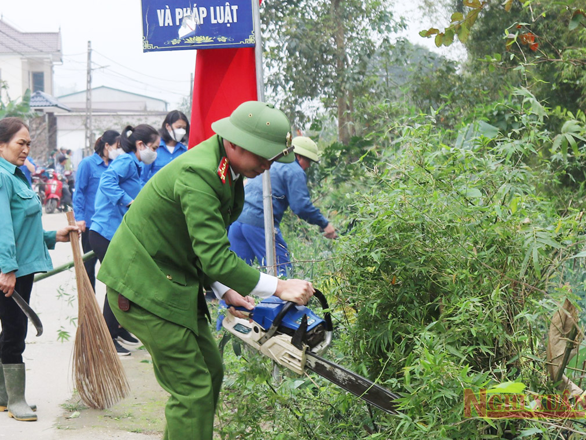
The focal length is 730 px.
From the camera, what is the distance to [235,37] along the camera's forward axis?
4541mm

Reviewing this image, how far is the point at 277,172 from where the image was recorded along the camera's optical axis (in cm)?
618

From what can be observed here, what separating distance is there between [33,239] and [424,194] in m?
2.59

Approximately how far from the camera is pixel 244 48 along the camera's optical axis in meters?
4.80

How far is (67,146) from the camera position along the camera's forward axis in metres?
66.2

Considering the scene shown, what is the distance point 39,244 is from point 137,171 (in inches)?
90.6

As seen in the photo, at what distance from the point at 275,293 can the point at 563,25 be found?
5.79m

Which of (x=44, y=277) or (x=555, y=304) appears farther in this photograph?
(x=44, y=277)

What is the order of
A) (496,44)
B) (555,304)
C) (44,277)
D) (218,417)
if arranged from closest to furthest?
(555,304) → (218,417) → (44,277) → (496,44)

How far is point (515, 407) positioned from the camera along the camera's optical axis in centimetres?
247

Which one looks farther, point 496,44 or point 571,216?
point 496,44

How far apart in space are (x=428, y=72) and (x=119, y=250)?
23.2ft

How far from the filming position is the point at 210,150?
3.06 meters

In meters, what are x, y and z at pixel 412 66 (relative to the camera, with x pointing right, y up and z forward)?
(1.53, 1.96, 9.31)

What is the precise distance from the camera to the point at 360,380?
2.82 meters

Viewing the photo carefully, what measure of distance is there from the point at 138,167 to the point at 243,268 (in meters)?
3.99

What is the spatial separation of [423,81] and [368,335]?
636 centimetres

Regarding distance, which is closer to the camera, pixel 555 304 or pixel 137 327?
pixel 555 304

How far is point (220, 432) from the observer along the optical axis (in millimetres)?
3617

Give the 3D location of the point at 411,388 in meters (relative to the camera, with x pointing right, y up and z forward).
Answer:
(0.43, -0.61, 2.65)

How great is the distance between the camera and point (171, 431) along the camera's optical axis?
3.09 metres

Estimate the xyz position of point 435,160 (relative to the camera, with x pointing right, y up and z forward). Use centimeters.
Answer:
(67, 28, 342)

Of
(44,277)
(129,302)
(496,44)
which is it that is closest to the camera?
(129,302)
